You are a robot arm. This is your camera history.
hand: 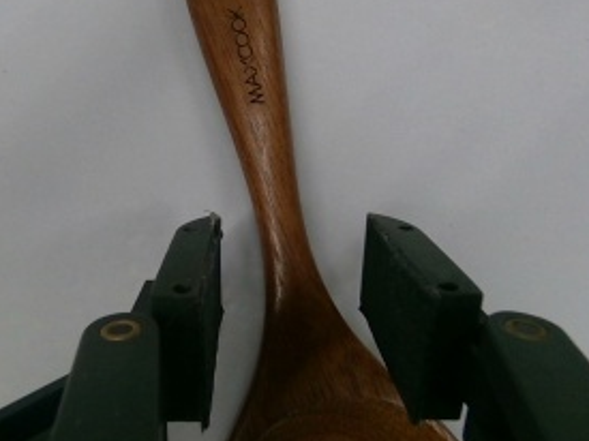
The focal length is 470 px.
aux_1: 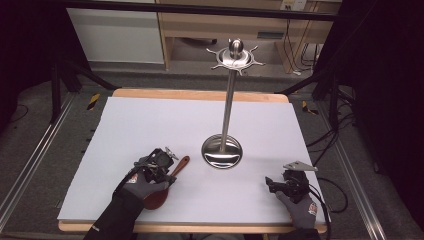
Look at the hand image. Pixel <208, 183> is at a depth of 5 inches.
